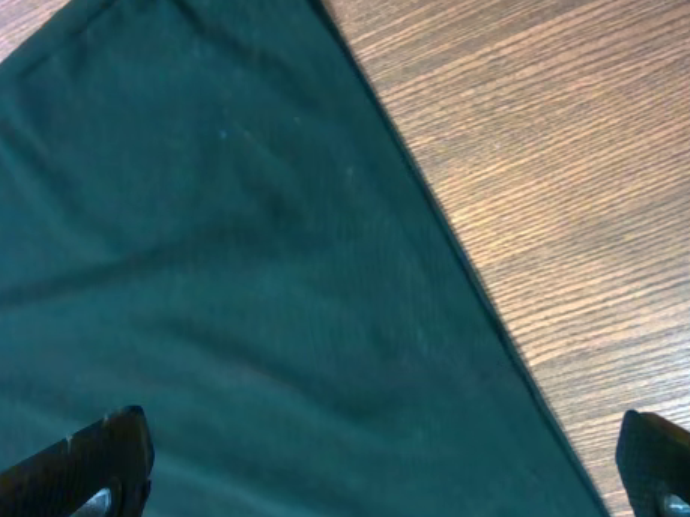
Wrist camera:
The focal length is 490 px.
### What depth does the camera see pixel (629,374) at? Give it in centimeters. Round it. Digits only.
20

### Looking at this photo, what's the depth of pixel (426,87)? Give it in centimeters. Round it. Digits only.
22

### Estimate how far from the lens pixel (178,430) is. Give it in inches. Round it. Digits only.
11

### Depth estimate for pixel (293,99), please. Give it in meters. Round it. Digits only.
0.24

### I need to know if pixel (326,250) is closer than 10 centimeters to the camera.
no

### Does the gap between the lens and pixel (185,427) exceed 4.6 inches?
yes

